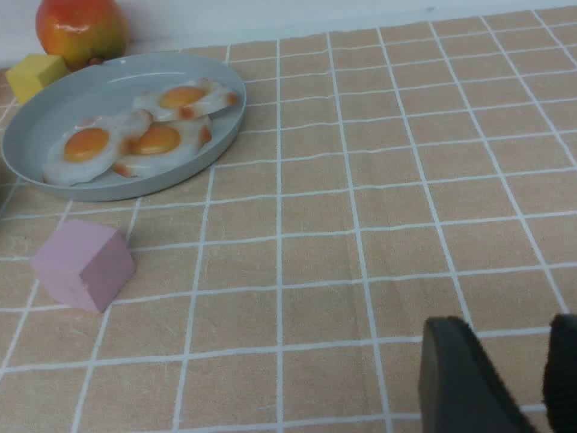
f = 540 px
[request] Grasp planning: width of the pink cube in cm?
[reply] roughly 4.7 cm
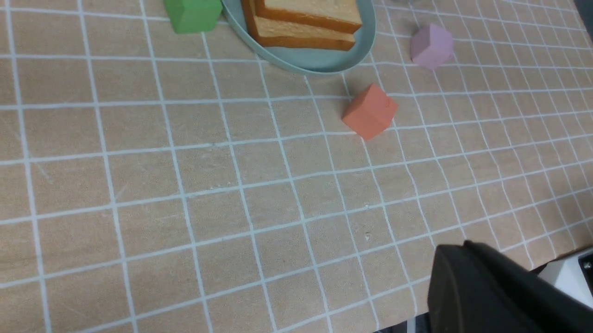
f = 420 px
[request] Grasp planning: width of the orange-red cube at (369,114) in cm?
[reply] roughly 4.6 cm
